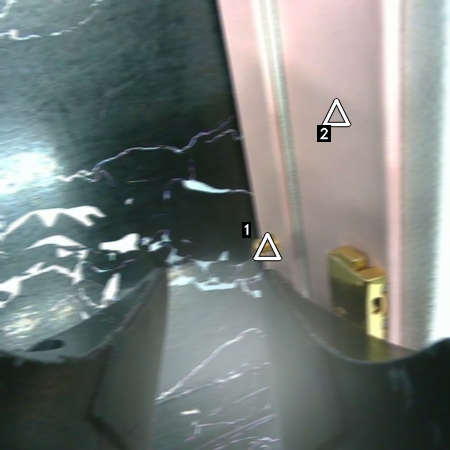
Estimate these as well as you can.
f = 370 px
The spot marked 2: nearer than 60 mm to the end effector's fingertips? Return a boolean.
false
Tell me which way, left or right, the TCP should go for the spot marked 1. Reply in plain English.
The side of the gripper that the spot marked 1 is on is the right.
